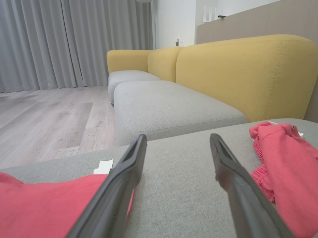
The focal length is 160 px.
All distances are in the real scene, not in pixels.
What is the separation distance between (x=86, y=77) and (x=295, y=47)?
11.264 feet

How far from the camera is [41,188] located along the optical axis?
23.1 centimetres

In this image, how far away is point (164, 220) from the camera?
19.7 cm

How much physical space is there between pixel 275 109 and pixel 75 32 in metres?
3.491

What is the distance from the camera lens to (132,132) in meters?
0.590

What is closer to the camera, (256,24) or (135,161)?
(135,161)

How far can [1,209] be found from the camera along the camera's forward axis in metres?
0.189

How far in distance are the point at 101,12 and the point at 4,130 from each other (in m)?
2.618

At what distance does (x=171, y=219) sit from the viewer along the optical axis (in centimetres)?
19.7

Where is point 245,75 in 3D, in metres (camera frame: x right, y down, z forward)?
(0.418, -0.211, 0.749)

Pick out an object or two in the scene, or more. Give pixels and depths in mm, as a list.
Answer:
- yellow backrest (246, 72): 740 mm

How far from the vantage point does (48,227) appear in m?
0.179

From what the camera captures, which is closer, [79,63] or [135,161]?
[135,161]

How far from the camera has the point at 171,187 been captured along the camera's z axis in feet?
0.811

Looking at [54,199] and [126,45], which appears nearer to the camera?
[54,199]

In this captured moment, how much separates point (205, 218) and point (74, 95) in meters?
2.874

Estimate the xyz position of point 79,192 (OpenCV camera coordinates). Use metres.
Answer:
(-0.105, 0.098, 0.222)

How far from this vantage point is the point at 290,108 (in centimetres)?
67.7
